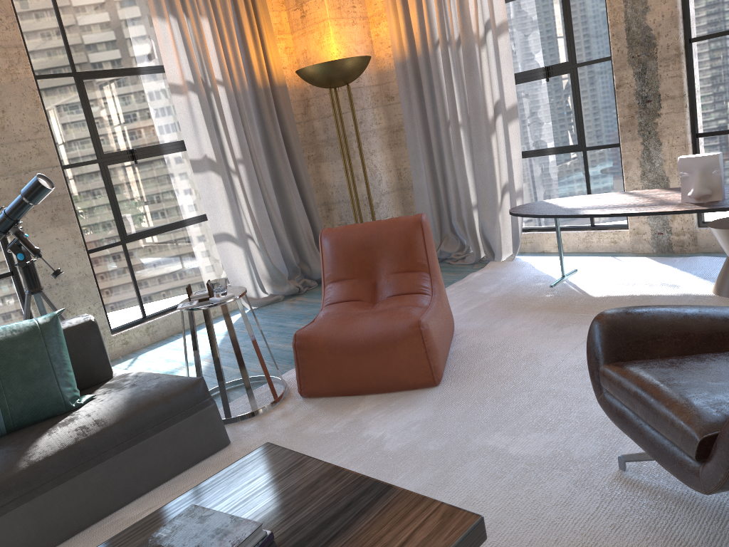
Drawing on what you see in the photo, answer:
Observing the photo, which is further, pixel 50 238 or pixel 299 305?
pixel 299 305

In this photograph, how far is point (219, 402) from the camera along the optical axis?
11.5 feet

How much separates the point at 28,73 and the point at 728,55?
4.61 m

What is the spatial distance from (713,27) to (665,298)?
1.84m

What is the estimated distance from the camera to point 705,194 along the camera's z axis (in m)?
3.50

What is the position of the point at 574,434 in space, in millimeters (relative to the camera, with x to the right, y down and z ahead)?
(820, 626, 2461)

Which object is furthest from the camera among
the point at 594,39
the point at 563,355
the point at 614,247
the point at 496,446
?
the point at 614,247

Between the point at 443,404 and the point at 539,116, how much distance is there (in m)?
3.01

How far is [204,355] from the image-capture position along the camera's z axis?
4.39 m

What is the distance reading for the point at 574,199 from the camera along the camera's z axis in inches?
173

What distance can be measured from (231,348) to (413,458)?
2.21m

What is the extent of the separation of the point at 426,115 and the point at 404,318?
2.90m

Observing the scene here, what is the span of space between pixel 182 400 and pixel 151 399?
130mm

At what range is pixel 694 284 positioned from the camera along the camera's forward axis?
3.83 metres

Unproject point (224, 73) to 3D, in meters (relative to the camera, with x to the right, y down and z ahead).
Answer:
(-1.14, -1.63, 5.15)

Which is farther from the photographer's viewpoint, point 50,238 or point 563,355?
point 50,238

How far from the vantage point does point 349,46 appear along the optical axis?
566cm

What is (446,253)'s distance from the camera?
5.63 meters

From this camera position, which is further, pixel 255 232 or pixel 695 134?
pixel 255 232

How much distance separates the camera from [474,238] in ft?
17.5

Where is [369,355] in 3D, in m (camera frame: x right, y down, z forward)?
(0.03, 0.40, 3.13)

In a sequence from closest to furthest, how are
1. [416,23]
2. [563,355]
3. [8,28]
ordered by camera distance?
[563,355] → [8,28] → [416,23]

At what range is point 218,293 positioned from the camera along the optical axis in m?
3.19
